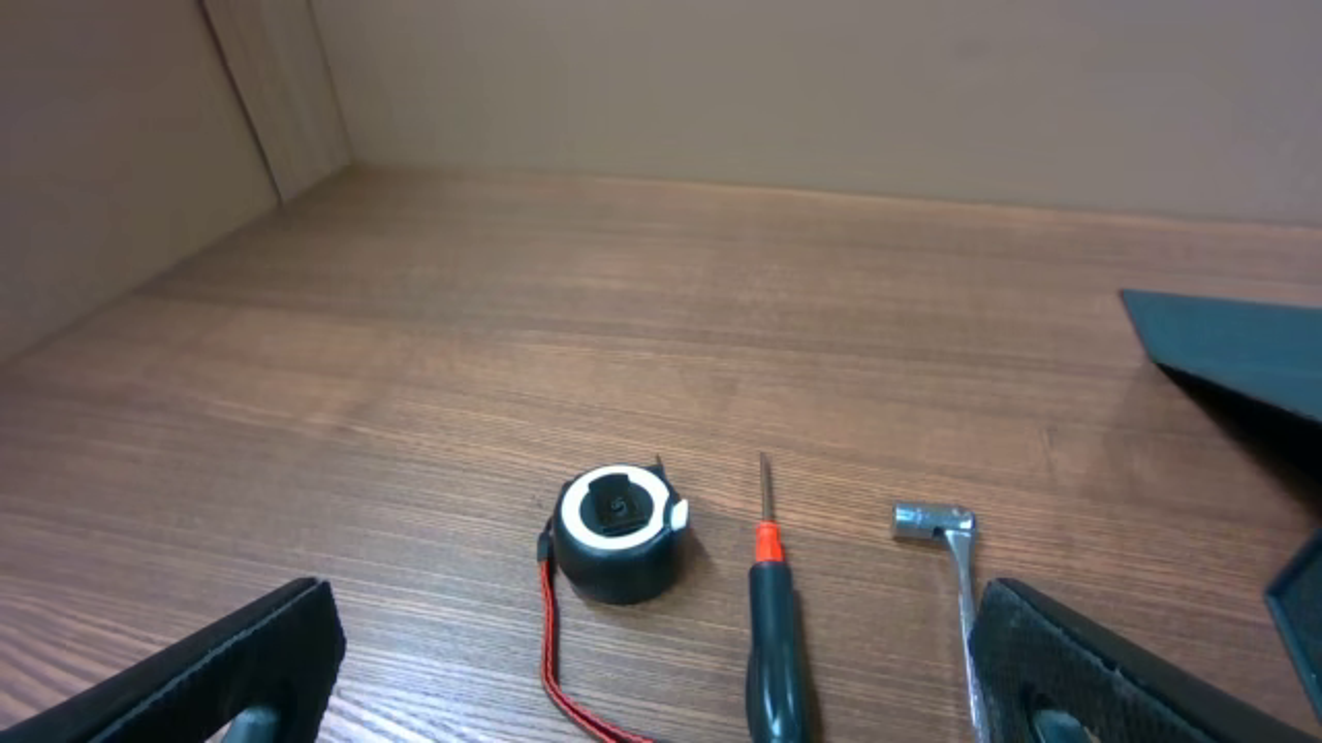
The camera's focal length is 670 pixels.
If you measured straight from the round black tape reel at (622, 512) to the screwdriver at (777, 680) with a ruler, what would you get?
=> 8.7 cm
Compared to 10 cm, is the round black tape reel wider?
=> no
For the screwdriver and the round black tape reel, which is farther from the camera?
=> the round black tape reel
